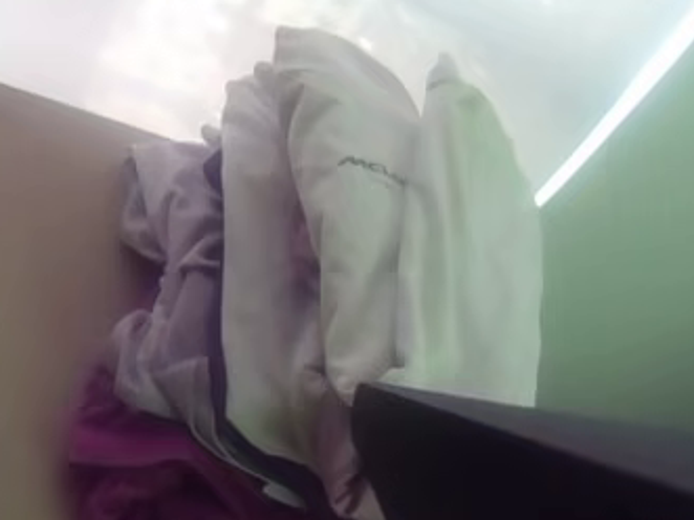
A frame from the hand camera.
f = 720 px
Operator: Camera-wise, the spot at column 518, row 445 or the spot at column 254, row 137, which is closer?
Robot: the spot at column 518, row 445
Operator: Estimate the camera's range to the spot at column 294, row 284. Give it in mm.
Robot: about 428 millimetres
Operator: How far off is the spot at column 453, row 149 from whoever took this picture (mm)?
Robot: about 462 millimetres
